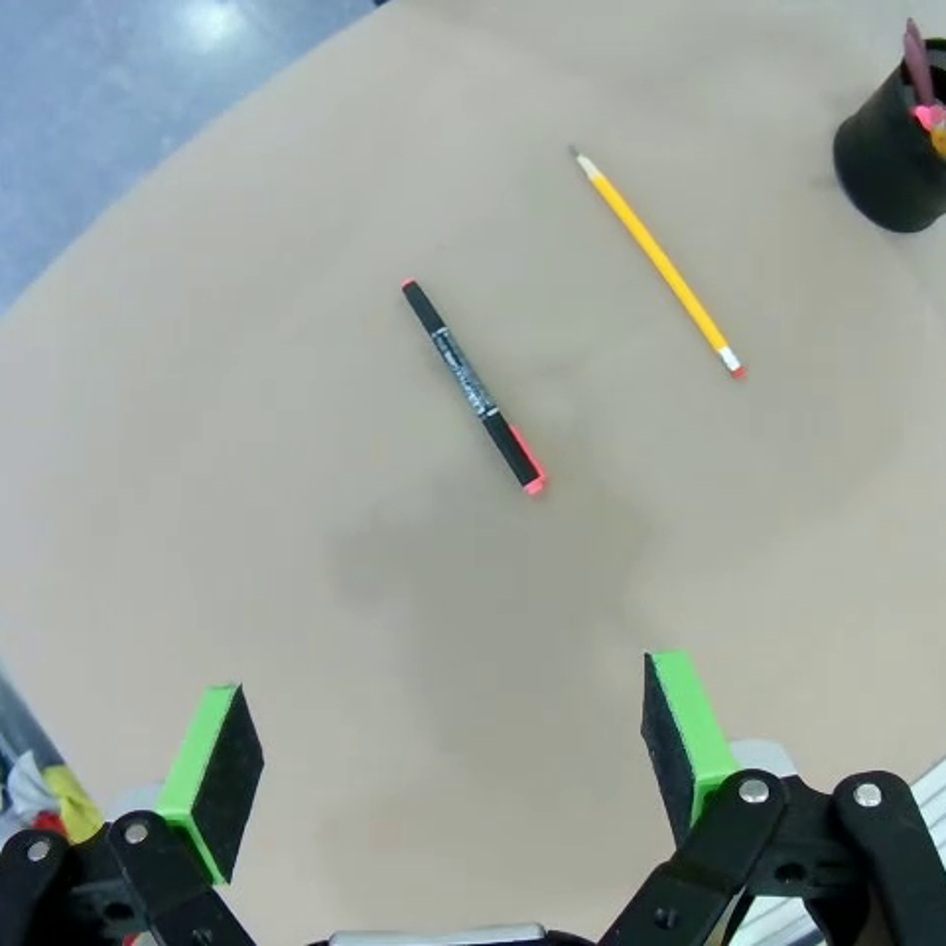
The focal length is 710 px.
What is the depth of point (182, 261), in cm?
40.8
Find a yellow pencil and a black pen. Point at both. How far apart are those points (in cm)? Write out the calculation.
Yellow pencil: pixel (598, 178), depth ≈ 36.7 cm
Black pen: pixel (505, 434), depth ≈ 37.8 cm
Difference across the image ≈ 15.4 cm
Depth difference = 37.8 − 36.7 = 1.1 cm
Straight-line distance = √(difference across the image² + depth difference²) = √(15.4² + 1.1²) = 15.4 cm
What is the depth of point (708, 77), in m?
0.36
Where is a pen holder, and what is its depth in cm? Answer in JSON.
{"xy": [891, 168], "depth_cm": 29.7}
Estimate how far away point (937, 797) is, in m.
0.48
